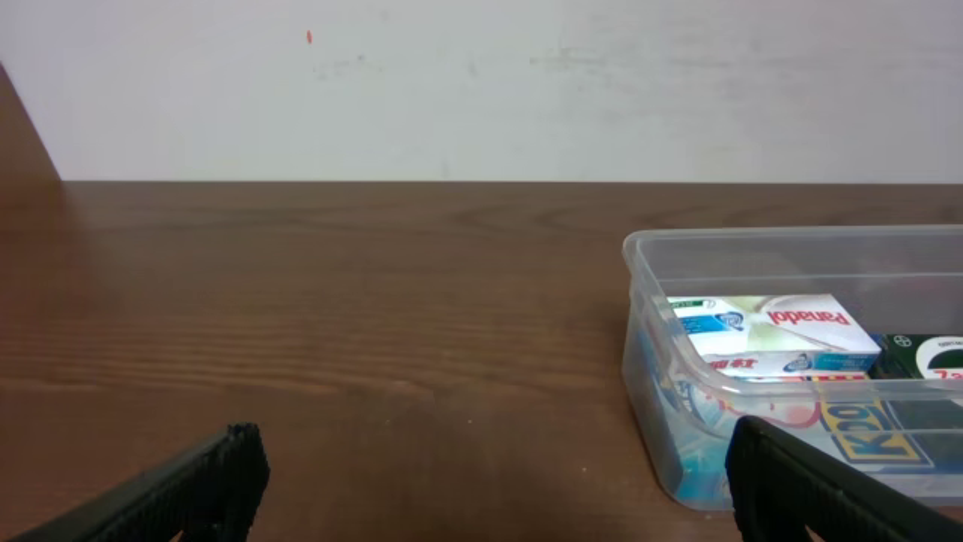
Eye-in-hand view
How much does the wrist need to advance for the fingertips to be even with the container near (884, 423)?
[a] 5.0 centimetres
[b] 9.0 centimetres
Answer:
[b] 9.0 centimetres
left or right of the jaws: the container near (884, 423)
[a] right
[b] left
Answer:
[a] right
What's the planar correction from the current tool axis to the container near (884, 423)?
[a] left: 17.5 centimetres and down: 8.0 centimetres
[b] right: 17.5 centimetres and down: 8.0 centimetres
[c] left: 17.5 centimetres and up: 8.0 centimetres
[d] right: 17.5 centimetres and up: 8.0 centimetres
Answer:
[b] right: 17.5 centimetres and down: 8.0 centimetres
